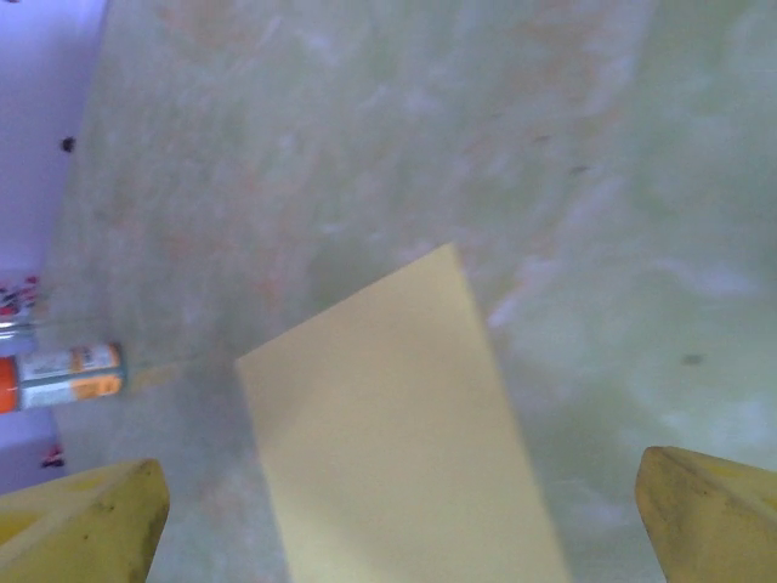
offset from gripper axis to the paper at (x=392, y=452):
left 1 millimetre, down 98 millimetres
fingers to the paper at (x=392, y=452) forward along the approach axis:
111 millimetres
